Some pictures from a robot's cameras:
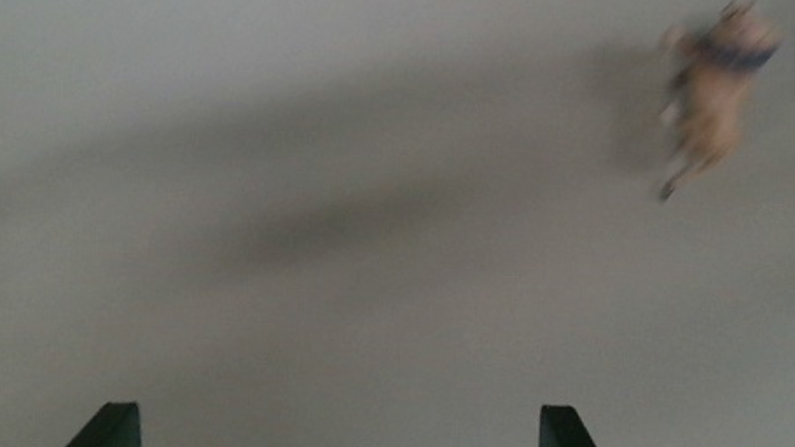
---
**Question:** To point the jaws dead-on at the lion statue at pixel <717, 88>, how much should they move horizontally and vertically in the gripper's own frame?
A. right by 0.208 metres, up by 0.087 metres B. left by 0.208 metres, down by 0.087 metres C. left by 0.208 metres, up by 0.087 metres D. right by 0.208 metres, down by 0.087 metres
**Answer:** A. right by 0.208 metres, up by 0.087 metres

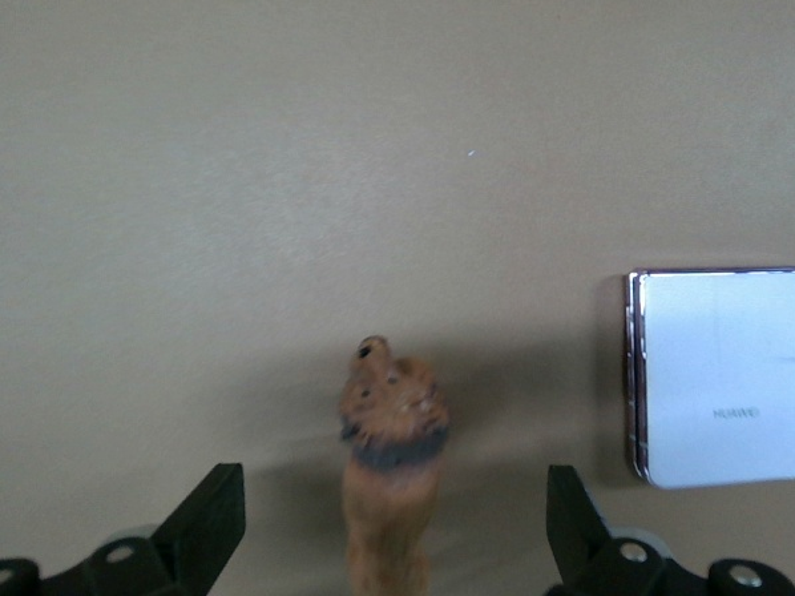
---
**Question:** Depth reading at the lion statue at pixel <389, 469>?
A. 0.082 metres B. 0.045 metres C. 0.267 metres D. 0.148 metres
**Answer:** D. 0.148 metres

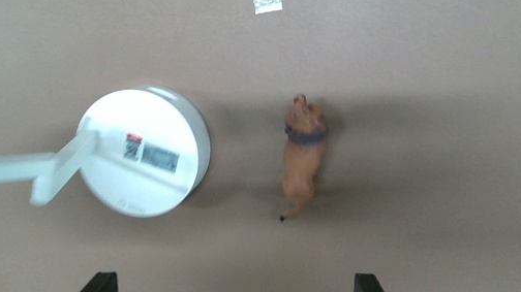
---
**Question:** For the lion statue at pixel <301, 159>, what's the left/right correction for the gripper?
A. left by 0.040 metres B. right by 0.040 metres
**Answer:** B. right by 0.040 metres

